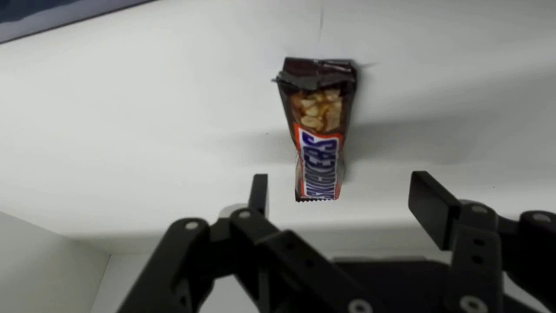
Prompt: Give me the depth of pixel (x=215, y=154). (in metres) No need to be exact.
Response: 0.21

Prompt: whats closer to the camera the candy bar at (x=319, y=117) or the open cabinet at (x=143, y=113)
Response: candy bar

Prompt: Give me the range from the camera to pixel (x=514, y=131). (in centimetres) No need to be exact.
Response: 17

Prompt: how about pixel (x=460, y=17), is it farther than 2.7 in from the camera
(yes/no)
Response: Yes.

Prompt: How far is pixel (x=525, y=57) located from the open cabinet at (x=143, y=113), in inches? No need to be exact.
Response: 7

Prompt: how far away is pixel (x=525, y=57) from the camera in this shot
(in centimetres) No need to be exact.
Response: 13

